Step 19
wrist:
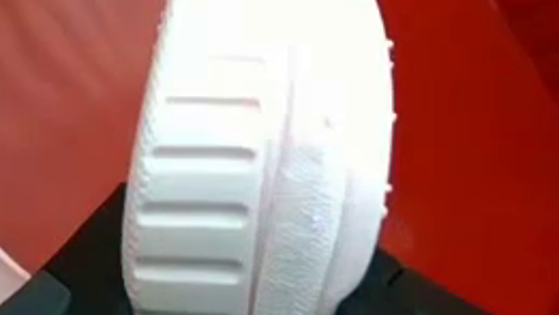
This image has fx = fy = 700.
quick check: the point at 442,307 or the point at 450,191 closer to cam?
The point at 442,307.

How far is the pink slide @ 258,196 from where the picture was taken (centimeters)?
7.2cm.

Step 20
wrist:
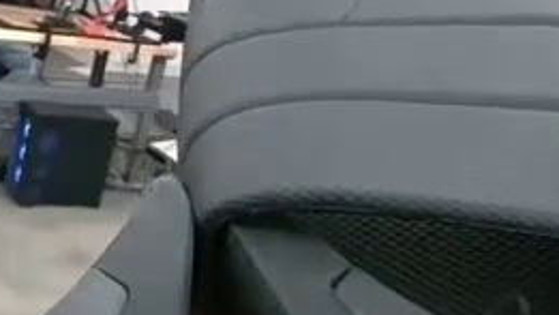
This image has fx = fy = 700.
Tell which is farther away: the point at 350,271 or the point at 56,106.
The point at 56,106.

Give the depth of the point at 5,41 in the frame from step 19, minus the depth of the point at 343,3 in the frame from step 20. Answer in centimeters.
17.4cm.

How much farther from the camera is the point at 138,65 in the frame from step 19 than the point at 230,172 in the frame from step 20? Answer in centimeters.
24.7cm.

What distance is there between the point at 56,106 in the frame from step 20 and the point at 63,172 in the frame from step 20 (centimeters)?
32.9cm.

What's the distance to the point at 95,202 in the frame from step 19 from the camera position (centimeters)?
32.5cm.

